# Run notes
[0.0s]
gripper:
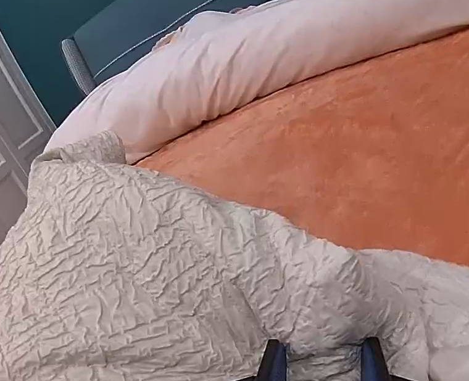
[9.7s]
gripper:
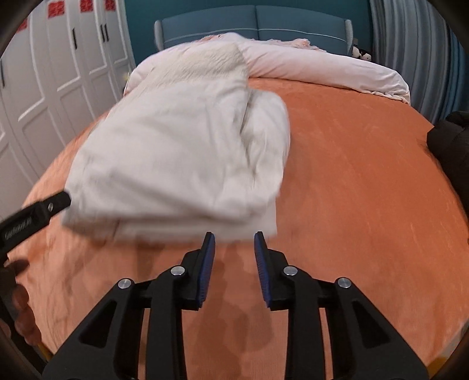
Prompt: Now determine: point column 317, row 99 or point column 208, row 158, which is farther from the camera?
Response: Point column 317, row 99 is further.

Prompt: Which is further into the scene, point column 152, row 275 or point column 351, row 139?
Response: Probably point column 351, row 139.

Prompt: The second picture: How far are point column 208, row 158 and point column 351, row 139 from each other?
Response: 312 mm

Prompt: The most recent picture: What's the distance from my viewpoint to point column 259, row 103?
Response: I'd say 167 mm.

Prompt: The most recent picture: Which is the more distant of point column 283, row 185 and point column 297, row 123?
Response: point column 297, row 123

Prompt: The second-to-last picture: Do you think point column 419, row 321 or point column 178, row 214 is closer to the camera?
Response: Point column 419, row 321 is closer to the camera.

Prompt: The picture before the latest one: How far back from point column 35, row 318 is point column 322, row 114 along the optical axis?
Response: 381 mm more distance.

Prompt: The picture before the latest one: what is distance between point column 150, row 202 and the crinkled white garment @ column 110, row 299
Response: I'd say 44 mm.

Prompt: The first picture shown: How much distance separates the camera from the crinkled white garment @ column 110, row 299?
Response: I'd say 123 mm.

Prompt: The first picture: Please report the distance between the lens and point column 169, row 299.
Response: 124 mm or so.

